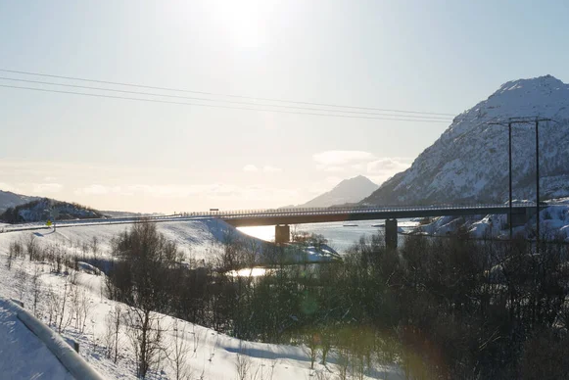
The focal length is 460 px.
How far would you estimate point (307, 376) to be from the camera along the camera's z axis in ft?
65.4

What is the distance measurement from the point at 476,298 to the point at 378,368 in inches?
716

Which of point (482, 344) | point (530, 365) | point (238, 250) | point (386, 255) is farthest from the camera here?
point (238, 250)

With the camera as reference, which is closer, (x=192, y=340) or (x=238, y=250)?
(x=192, y=340)

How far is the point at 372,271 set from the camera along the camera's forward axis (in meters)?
49.1

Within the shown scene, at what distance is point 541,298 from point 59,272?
40.9m

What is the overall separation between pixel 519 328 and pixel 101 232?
6134 cm

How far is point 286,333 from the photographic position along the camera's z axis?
1491 inches

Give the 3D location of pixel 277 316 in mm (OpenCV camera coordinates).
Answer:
(-609, 11308, 40887)

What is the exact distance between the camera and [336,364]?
24814 mm

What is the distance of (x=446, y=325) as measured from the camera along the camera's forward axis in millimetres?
32163

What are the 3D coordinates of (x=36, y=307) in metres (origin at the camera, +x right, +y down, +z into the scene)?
(-10.46, 4.95, 19.40)

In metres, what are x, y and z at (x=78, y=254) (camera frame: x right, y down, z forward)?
(-25.57, 7.99, 57.15)

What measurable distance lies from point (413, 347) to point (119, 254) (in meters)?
41.4

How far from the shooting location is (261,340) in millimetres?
34545

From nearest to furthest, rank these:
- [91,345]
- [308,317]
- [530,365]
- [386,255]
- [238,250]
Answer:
[91,345] → [530,365] → [308,317] → [386,255] → [238,250]

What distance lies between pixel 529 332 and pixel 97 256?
49.0 meters

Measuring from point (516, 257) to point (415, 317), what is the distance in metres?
15.3

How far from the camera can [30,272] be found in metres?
32.2

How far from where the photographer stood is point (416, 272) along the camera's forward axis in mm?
48321

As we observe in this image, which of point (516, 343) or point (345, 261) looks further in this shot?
point (345, 261)

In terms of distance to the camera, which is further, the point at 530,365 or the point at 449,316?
the point at 449,316

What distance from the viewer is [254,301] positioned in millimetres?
41614
